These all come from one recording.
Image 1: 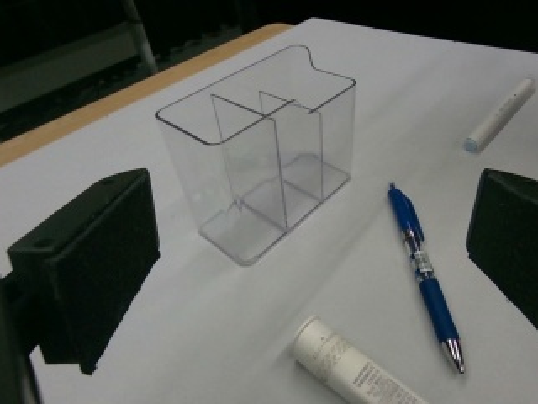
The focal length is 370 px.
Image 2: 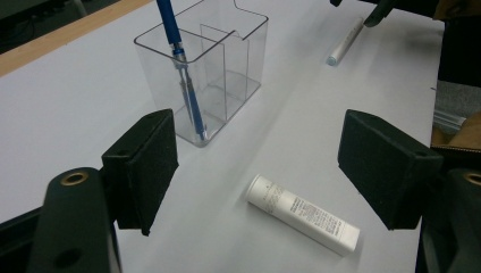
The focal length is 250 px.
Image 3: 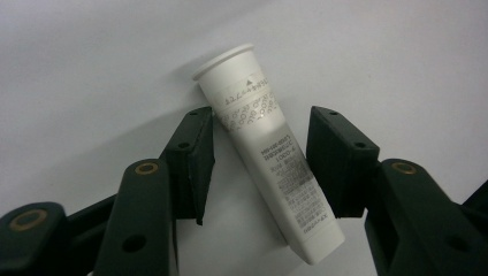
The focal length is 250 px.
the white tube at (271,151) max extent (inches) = 3.5
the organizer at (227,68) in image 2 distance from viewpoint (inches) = 8.8
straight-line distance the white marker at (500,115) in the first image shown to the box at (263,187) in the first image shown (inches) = 10.2
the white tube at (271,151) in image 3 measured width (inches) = 0.9
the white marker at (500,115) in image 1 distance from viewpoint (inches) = 13.6
